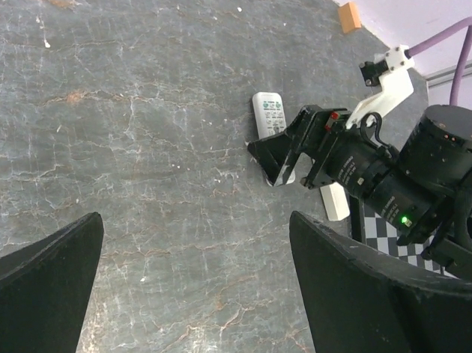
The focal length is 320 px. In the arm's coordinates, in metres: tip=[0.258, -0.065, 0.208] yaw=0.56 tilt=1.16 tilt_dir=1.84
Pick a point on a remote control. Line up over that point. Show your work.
Remote control: pixel (267, 100)
Going straight down, the gripper lands at: (84, 232)
Offset right in the picture ≈ 0.232 m
Offset up in the picture ≈ 0.184 m
Picture right, in the arm's axes = (cos(yaw), sin(yaw)) = (cos(0.56), sin(0.56)) = (0.847, 0.531)
Picture up, in the arm's axes = (-sin(yaw), cos(yaw)) = (-0.531, 0.847)
Move = offset right * picture right + offset up * picture up = 0.232 * (0.847, 0.531) + 0.184 * (-0.531, 0.847) = (0.099, 0.279) m
New position = tip + move = (0.258, -0.065) + (0.099, 0.279) = (0.357, 0.214) m
Length of the move = sqrt(0.099^2 + 0.279^2) = 0.296 m
Lined up before moving (within 0.02 m)? 0.296 >= 0.02, so no
